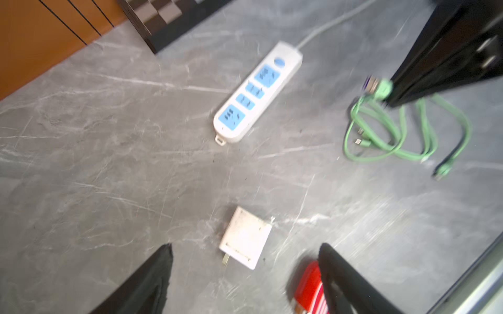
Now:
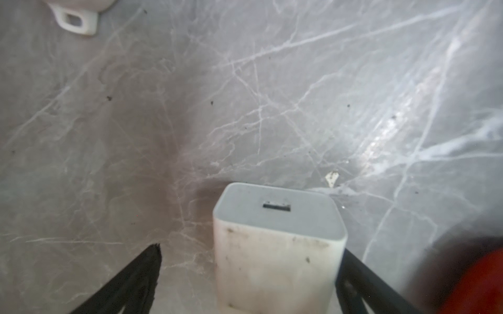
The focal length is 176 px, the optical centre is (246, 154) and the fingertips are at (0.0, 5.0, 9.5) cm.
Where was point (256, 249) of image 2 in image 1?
[246, 220]
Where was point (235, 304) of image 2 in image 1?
[228, 243]
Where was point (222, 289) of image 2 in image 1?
[227, 235]
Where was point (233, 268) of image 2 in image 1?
[235, 226]
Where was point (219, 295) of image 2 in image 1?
[224, 238]
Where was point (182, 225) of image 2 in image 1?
[209, 218]
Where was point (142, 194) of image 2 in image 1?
[201, 197]
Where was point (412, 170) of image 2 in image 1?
[295, 225]
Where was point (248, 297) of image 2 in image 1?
[235, 240]
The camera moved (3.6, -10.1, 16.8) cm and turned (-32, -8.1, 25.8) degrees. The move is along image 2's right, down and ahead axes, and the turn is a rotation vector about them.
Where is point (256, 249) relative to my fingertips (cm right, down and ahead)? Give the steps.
Same point in image 1: (246, 220)
Lens distortion: small
Corrected for the turn = (246, 220) rotated by (32, 8.1, -25.8) degrees = (277, 110)
Disparity in y = 110 - 249 = -139 px
Pixels from centre = 110 - 154 = -44 px
Depth = (focal length · move down - pixels from centre · move ahead) / disparity = (176 · (-10.1) - (-44) · 16.8) / (-139) = (-1777.6 - (-739.2)) / (-139) = -1038.4 / (-139) = 7.5 cm
Right of the camera ≈ 0.4 cm
Down from the camera ≈ 3.8 cm
From the fingertips = (right, down, depth) - fingertips = (0.4, 3.8, 7.5) - (0.0, 5.0, 9.5) = (0.4, -1.2, -2.0) cm
If I closed now, would that point be between the fingertips? no
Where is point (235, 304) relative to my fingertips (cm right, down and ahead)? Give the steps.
Same point in image 1: (228, 243)
Lens distortion: small
Corrected for the turn = (228, 243) rotated by (32, 8.1, -25.8) degrees = (269, 135)
Disparity in y = 135 - 304 = -169 px
Pixels from centre = 135 - 154 = -19 px
Depth = (focal length · move down - pixels from centre · move ahead) / disparity = (176 · (-10.1) - (-19) · 16.8) / (-169) = (-1777.6 - (-319.2)) / (-169) = -1458.4 / (-169) = 8.6 cm
Right of the camera ≈ -0.5 cm
Down from the camera ≈ 6.9 cm
From the fingertips = (right, down, depth) - fingertips = (-0.5, 6.9, 8.6) - (0.0, 5.0, 9.5) = (-0.5, 1.9, -0.9) cm
If I closed now, would that point be between the fingertips? maybe
